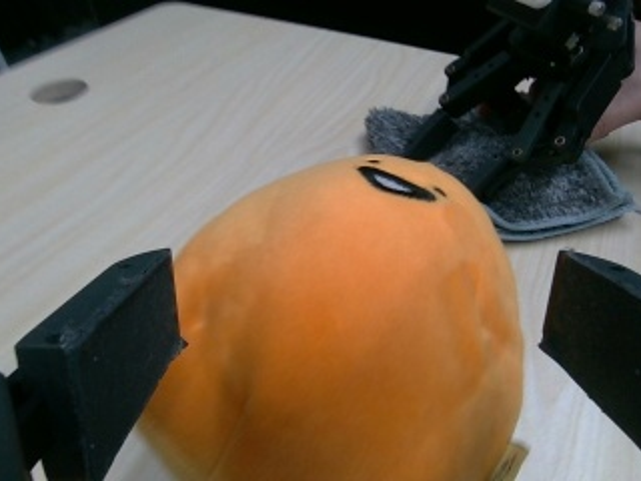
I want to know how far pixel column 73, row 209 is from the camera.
~11.4 in
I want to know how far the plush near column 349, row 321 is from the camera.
~3.3 in
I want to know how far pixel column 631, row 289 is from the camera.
~3.1 in
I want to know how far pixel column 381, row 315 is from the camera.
~3.4 in
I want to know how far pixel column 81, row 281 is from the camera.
~9.7 in
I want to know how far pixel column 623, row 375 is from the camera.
~3.1 in
